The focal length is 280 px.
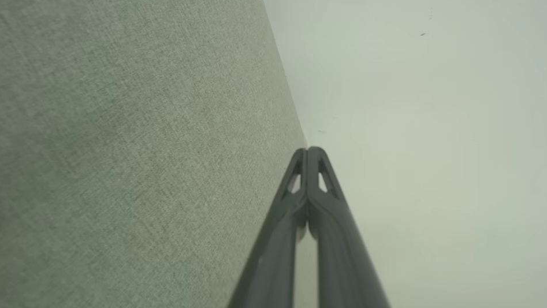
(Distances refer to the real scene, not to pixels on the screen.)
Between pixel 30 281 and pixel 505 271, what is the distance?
113.6cm

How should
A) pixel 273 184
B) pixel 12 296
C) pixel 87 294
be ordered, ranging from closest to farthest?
pixel 12 296
pixel 87 294
pixel 273 184

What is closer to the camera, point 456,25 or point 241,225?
point 241,225

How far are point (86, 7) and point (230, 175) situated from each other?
0.149 metres

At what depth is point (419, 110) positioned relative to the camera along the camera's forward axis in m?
0.599

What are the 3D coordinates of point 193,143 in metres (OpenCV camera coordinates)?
(-0.057, -0.008, 0.209)

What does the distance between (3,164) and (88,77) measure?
5.5 cm

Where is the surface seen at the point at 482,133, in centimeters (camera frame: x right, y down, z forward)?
(48.9, -4.9, 59.1)

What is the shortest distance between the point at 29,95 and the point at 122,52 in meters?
0.055

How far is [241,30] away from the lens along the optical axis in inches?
12.75

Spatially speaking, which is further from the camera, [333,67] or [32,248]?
[333,67]

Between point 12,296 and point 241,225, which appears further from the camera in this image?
point 241,225

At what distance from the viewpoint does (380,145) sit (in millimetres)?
664

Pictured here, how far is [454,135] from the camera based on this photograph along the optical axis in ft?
2.001

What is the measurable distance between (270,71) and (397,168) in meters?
0.461

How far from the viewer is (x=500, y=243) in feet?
2.454

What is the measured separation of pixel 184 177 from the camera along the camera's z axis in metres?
0.199

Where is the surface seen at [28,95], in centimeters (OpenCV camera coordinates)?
(-10.3, -2.5, 12.4)

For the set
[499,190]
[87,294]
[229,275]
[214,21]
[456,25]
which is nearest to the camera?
[87,294]

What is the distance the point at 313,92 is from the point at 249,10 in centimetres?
29.3

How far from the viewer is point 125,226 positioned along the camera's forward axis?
158 millimetres

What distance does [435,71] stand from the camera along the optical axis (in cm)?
55.0

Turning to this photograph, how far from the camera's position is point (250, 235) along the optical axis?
0.860 ft
